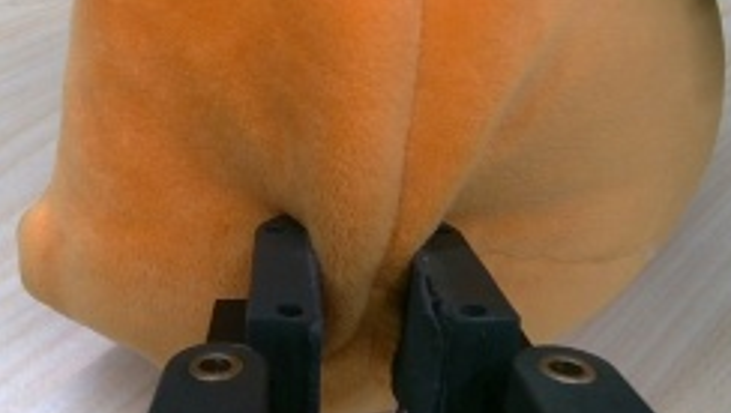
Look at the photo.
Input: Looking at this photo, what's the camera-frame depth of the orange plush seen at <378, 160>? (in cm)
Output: 8.5 cm
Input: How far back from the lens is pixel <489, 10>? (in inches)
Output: 3.9 in
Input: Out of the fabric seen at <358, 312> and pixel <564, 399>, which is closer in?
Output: Pixel <564, 399>
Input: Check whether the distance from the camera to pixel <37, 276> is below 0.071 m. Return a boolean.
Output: False
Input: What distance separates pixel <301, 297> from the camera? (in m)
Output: 0.078 m
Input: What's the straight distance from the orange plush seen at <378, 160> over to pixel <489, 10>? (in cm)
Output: 3.2 cm
